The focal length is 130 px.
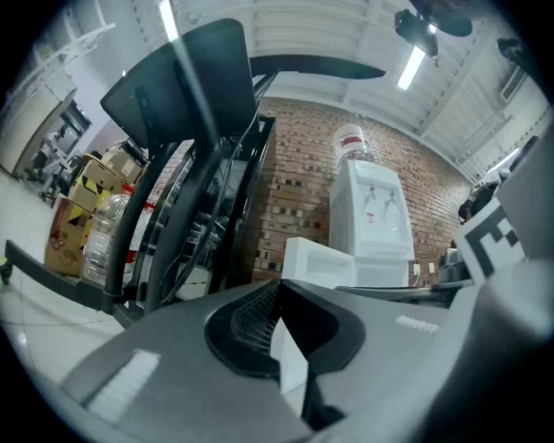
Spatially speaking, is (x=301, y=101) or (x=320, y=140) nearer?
(x=320, y=140)

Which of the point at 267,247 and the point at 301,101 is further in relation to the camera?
the point at 301,101

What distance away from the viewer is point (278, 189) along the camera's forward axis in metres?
0.901

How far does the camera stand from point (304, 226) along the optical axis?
32.14 inches

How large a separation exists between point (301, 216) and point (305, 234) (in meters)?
0.117

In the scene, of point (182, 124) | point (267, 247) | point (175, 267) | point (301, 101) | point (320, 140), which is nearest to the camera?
point (175, 267)

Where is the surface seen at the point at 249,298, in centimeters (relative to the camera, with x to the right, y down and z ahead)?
(-1.7, 4.8, 7.1)

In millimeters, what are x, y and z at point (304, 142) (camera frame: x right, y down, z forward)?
(237, -706, 1084)

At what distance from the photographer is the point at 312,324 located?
0.068 m

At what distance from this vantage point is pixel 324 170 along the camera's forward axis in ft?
3.202

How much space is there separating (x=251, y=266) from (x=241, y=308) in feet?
1.991

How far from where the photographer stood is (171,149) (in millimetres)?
317

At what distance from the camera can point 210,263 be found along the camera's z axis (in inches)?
13.04

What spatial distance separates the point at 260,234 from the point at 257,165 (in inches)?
16.43

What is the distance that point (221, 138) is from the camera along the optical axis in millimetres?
282

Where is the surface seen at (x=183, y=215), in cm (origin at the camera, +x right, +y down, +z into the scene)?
(-19.0, -0.7, 23.0)

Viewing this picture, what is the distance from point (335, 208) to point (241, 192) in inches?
19.08

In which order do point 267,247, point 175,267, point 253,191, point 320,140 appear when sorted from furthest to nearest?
point 320,140
point 267,247
point 253,191
point 175,267

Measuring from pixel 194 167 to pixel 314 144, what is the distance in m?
1.124

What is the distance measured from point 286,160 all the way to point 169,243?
3.246 ft

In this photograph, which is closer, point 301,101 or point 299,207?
point 299,207

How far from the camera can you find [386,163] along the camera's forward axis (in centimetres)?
105.5

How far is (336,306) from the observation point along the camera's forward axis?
6.1 cm
